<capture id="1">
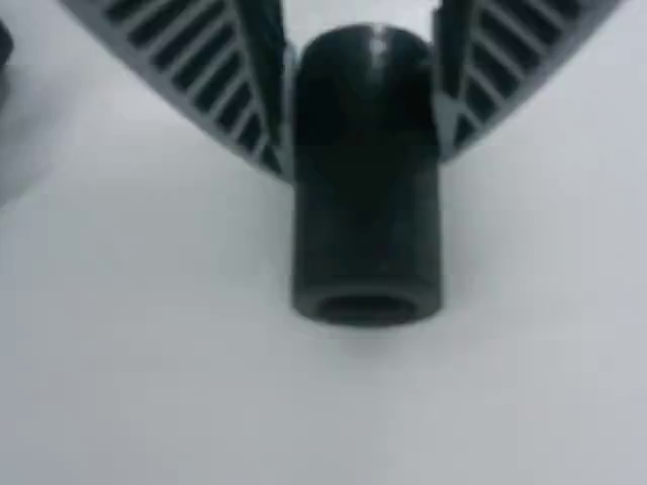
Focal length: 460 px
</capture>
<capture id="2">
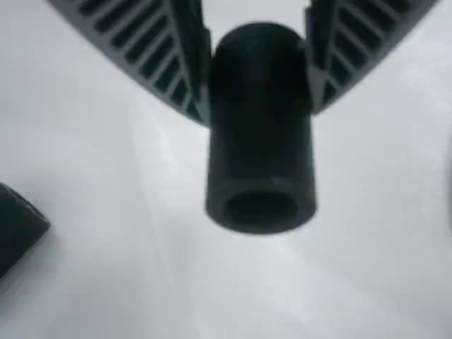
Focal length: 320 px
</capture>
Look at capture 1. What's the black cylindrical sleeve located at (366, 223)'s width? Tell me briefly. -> Probably around 2.8 centimeters.
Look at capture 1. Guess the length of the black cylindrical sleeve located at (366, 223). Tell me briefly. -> About 6.1 centimeters.
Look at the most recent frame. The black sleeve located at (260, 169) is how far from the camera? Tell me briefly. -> The depth is 10.2 centimeters.
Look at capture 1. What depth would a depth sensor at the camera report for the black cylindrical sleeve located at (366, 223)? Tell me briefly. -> Around 8.0 centimeters.
